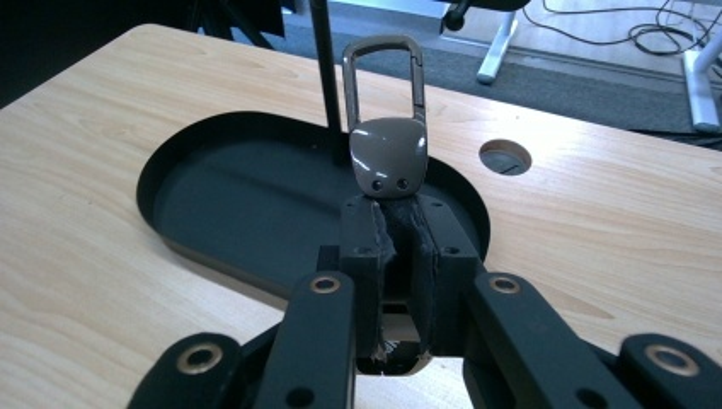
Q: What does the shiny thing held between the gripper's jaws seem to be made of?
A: Polished, dark grey metal
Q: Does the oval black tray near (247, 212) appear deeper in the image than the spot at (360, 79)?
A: no
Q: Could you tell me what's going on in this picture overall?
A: A black robotic gripper is holding a shiny carabiner-style clip above a table with a light wood-grain top. A dark tray with rounded ends sits behind it, and there is a round hole in the tabletop to the right. Beyond the table you can see the floor, some pale furniture legs and loose cables.
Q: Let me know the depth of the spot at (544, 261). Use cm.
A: 28.9
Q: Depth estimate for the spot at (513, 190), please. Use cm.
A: 33.3
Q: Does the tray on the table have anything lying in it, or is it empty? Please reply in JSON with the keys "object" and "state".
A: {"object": "tray", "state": "empty"}
